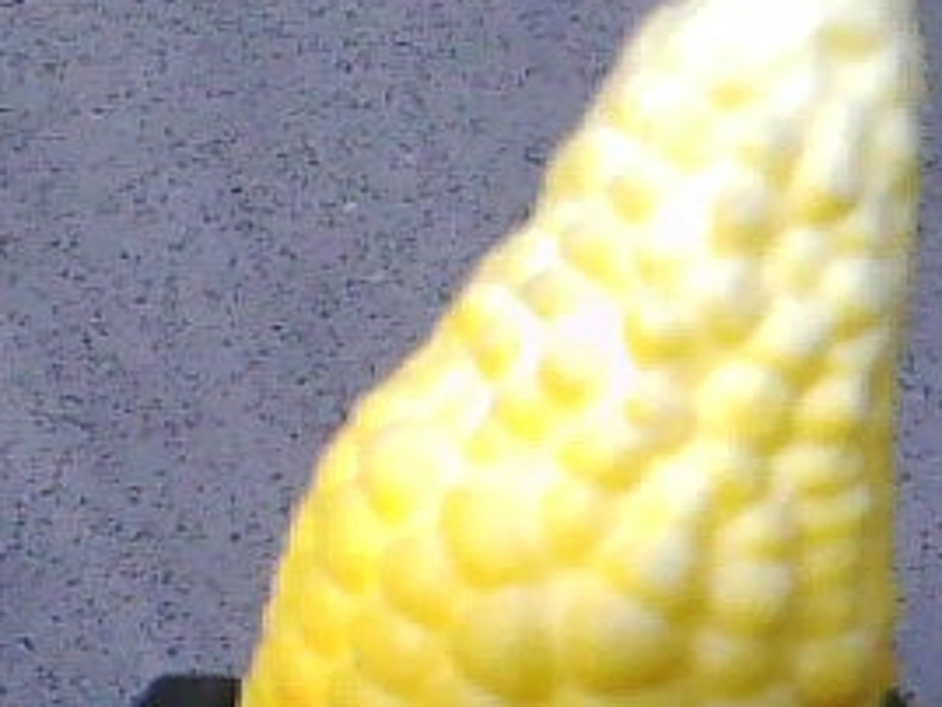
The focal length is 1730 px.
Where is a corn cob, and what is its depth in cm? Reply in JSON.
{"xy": [572, 670], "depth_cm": 9.1}
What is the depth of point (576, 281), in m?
0.10
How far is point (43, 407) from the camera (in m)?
0.49
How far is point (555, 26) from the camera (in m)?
0.57
